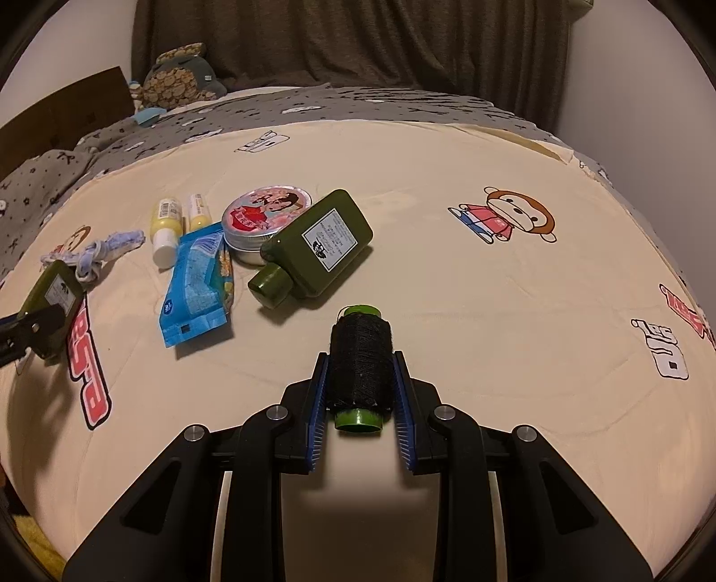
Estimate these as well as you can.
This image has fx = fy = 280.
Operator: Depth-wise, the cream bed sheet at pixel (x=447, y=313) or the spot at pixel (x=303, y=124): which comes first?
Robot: cream bed sheet at pixel (x=447, y=313)
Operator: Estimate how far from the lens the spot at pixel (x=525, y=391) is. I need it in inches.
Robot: 4.5
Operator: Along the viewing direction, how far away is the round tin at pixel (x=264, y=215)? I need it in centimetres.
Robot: 17.5
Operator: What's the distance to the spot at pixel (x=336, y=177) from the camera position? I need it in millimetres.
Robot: 263
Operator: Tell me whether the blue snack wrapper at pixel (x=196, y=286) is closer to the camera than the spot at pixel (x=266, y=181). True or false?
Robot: true
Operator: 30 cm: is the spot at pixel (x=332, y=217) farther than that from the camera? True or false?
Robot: false
